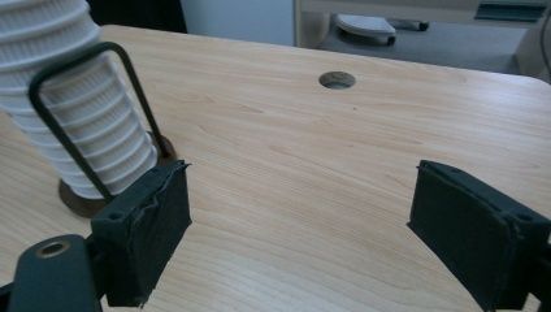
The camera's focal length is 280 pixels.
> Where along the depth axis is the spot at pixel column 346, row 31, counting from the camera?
about 205.9 centimeters
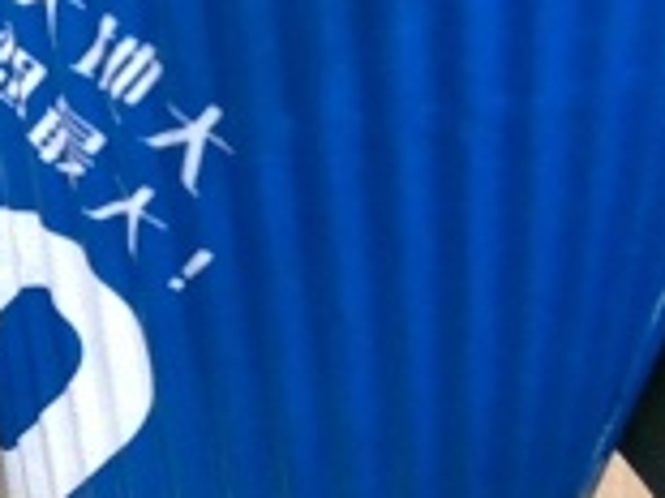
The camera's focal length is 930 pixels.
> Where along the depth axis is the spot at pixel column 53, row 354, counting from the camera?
about 6.6 centimeters
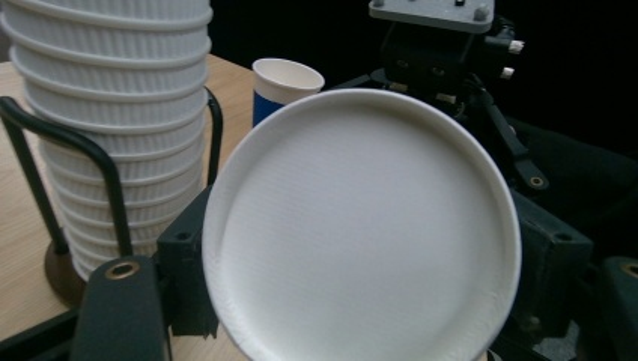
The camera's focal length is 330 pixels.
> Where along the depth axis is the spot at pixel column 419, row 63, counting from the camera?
about 15.3 centimeters
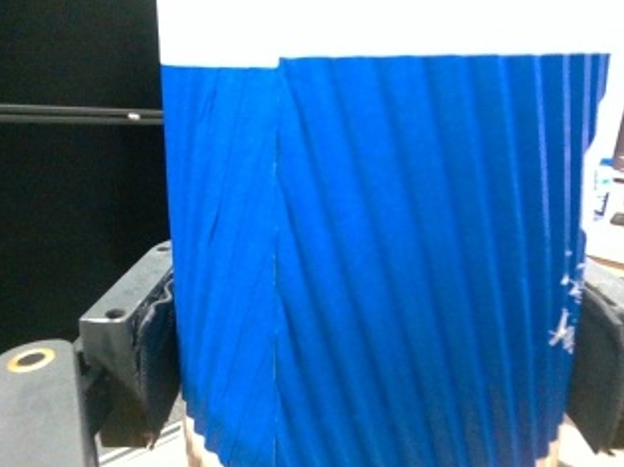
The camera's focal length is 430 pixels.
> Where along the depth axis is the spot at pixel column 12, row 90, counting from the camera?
about 99.9 centimeters
